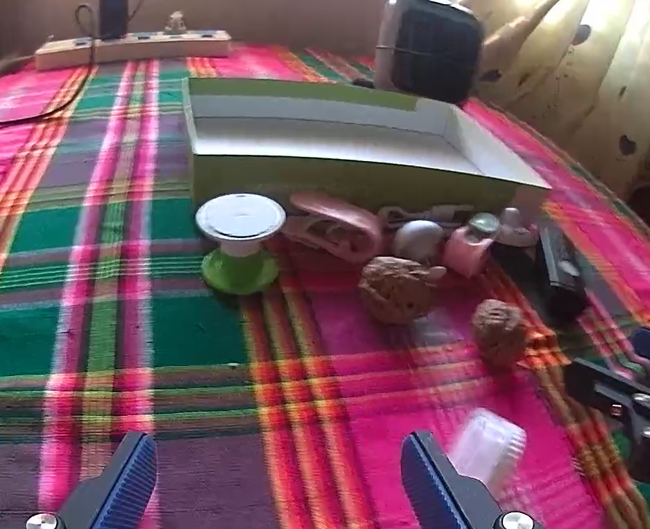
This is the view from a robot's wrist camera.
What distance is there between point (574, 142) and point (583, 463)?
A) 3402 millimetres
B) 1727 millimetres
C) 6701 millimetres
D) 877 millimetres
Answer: D)
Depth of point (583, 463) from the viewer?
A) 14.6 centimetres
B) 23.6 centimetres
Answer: A)
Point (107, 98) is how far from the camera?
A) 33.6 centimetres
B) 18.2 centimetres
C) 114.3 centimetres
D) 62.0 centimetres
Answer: A)
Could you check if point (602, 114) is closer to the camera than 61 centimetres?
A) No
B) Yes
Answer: A)
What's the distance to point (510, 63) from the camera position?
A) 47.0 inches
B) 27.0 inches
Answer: B)
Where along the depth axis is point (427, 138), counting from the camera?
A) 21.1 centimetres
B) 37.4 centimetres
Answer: B)
